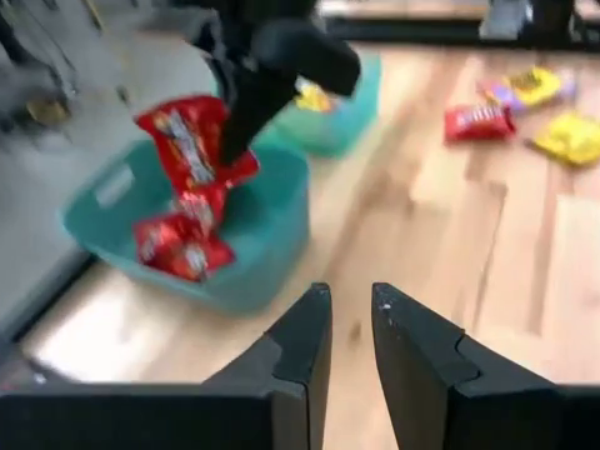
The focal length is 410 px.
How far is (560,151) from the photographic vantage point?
39.7cm

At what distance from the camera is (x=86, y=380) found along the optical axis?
1.085 feet

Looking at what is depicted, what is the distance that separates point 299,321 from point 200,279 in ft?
0.982

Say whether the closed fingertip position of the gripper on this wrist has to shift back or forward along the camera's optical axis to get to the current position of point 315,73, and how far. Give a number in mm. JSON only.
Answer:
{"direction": "forward", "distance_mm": 118}

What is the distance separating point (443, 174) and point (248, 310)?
0.795 ft

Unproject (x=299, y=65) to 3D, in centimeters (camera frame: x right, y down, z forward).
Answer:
(0.0, -8.7, 22.2)

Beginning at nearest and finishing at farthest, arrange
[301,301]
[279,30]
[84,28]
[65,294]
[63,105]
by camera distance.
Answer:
[301,301], [279,30], [65,294], [63,105], [84,28]

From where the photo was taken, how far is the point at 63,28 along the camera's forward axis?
150.94 inches

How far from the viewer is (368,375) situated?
0.953 feet

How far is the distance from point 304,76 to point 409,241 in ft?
0.639

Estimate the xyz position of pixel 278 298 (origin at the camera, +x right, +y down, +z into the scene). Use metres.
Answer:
(-0.019, 0.063, 0.351)

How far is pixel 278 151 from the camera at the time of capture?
366mm

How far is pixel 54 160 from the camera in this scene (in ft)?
7.505

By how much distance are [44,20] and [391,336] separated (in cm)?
491.6

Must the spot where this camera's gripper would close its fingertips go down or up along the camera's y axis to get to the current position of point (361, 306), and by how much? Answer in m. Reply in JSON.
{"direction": "down", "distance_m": 0.047}

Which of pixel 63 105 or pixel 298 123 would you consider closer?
pixel 298 123

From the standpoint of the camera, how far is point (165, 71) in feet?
9.281

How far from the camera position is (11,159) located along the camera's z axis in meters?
2.384

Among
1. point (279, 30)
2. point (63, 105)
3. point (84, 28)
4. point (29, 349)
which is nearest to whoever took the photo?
point (279, 30)

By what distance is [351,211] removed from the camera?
405mm

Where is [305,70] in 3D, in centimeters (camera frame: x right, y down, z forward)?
(0.3, -8.5, 22.4)

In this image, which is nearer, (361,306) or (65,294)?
(361,306)

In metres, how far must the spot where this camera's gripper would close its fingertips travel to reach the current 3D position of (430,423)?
0.047

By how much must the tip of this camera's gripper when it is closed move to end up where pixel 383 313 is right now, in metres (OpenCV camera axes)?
(0.004, -0.001, -0.020)

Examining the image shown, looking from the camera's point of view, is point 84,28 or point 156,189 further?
point 84,28

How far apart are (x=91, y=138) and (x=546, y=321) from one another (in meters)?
2.573

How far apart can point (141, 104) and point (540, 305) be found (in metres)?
2.678
